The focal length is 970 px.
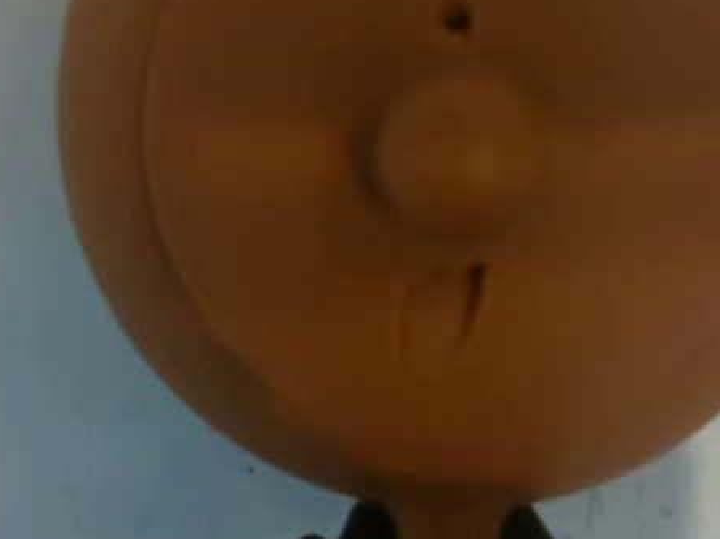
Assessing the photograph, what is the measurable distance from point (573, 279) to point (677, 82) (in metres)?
0.020

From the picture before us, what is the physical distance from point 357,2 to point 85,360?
10.1cm

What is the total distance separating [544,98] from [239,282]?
0.033m

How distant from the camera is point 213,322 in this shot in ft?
0.307

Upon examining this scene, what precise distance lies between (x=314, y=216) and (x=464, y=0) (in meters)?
0.023

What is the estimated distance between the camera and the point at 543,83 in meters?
0.087

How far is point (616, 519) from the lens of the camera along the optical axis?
0.504ft

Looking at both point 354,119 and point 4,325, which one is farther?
point 4,325

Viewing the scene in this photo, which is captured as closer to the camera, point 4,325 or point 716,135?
point 716,135

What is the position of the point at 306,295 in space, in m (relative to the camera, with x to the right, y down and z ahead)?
(-0.005, 0.002, 0.091)

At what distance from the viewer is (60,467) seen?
0.563 feet

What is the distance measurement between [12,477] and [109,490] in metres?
0.017

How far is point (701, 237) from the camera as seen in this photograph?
3.56 inches

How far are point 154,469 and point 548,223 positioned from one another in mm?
104

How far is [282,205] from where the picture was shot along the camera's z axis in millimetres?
90

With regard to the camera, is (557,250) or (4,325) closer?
(557,250)

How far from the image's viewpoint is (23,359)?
16.9 centimetres

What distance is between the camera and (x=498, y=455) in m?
0.093

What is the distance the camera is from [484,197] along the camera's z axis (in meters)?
0.086

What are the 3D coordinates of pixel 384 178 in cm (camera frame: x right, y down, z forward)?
(0.2, -0.8, 8.7)

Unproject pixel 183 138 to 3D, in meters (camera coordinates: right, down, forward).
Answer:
(-0.016, -0.012, 0.091)
